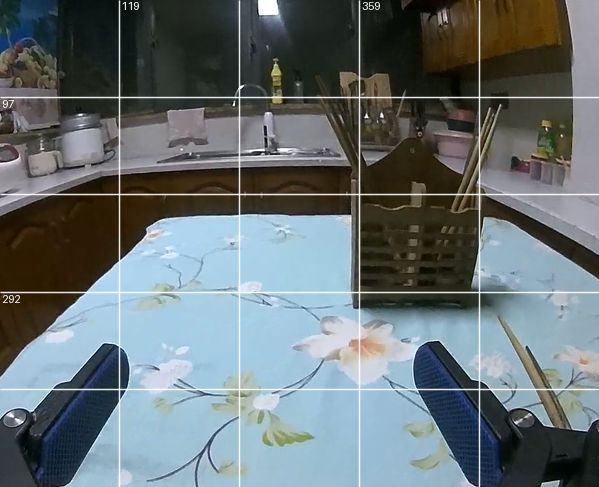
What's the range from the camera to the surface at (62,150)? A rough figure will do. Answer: 59 inches from the camera.
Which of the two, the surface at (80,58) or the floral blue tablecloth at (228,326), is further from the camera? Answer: The surface at (80,58) is further.
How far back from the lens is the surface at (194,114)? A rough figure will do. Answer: Approximately 71 inches.
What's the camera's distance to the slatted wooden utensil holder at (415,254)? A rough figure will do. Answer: Approximately 14 inches.
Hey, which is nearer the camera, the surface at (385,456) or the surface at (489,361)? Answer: The surface at (385,456) is closest.
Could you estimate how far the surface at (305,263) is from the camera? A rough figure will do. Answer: 20 inches.
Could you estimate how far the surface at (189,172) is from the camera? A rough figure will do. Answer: Its depth is about 55 inches.
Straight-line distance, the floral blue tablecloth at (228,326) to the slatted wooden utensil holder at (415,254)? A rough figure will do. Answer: ~8 inches
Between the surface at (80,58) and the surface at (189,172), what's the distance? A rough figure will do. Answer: approx 57 inches
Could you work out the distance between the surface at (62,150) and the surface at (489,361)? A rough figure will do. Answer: ~78 inches
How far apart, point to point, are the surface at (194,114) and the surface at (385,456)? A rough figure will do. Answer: The distance is about 76 inches.
